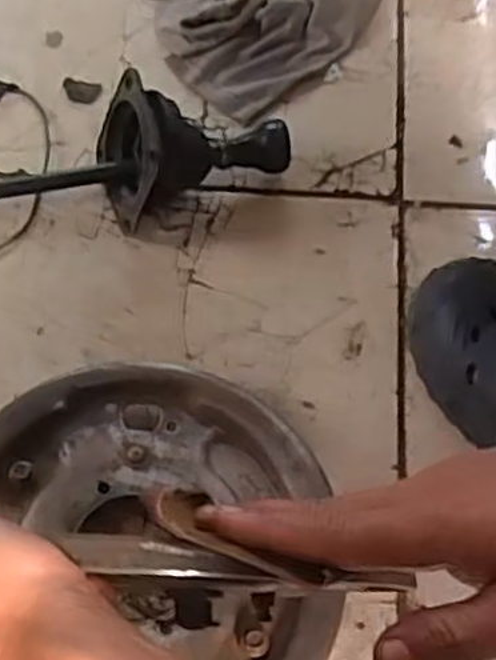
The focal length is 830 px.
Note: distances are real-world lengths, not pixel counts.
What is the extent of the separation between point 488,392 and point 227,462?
19.8 centimetres

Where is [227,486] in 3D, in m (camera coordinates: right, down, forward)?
(-0.016, 0.119, 0.622)

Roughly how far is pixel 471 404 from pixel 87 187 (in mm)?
366

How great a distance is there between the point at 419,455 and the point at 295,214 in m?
0.236

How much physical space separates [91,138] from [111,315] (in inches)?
6.99

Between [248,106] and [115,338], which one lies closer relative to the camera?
[115,338]

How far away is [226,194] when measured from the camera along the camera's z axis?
0.760m

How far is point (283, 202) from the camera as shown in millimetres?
760

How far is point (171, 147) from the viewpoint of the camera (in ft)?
2.261

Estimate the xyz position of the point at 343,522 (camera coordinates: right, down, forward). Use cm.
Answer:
(3.5, 7.1, 30.6)

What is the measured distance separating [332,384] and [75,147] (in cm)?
31.7

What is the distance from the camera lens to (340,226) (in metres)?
0.751

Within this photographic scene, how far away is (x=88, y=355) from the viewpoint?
2.231 ft

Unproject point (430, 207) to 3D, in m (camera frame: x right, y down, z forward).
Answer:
(0.152, -0.101, 0.765)

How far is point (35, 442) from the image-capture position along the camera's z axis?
615 millimetres

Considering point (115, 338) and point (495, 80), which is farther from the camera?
point (495, 80)

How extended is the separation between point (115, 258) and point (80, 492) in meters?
0.216

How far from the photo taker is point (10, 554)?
0.899 ft

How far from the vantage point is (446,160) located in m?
0.791

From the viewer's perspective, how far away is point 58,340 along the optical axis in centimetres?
67.8
